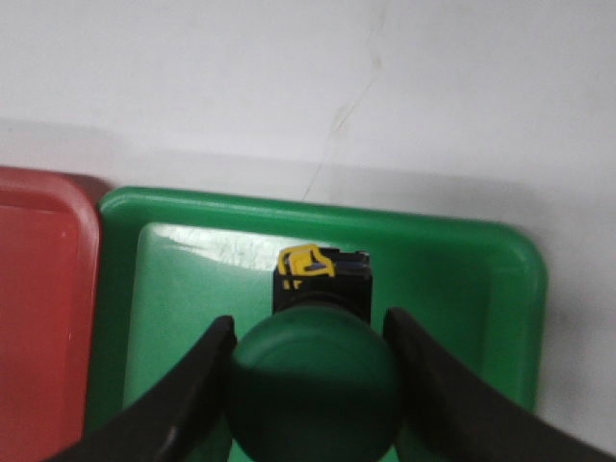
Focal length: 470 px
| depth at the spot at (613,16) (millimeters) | 262 |
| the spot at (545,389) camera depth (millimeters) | 268 |
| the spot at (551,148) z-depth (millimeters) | 264 |
